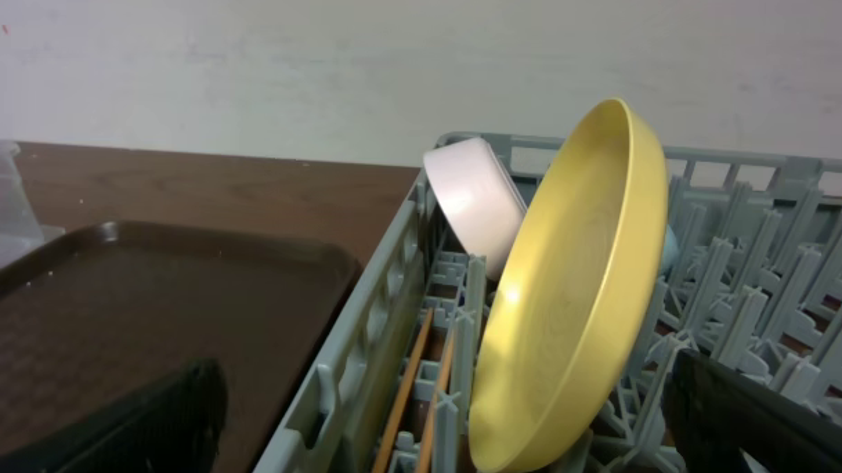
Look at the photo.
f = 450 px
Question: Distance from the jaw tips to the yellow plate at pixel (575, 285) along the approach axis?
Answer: The yellow plate at pixel (575, 285): 0.143 metres.

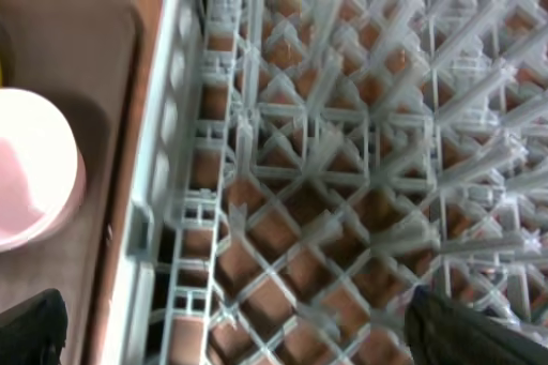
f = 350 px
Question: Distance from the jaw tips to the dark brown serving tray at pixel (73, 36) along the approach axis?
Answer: The dark brown serving tray at pixel (73, 36): 0.287 metres.

